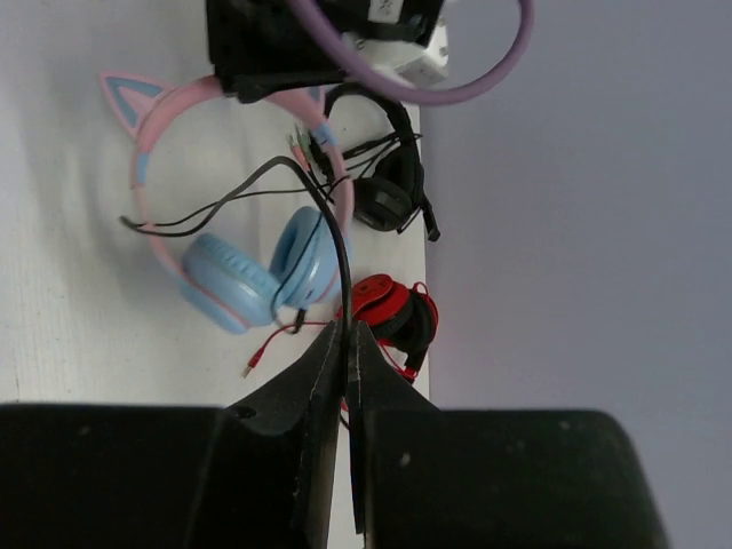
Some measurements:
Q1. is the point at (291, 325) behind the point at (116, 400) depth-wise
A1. yes

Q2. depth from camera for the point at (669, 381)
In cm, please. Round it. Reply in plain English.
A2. The depth is 51 centimeters.

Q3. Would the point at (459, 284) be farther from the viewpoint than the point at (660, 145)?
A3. yes

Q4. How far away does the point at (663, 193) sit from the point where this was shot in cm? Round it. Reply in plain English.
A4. Maybe 50 centimeters.

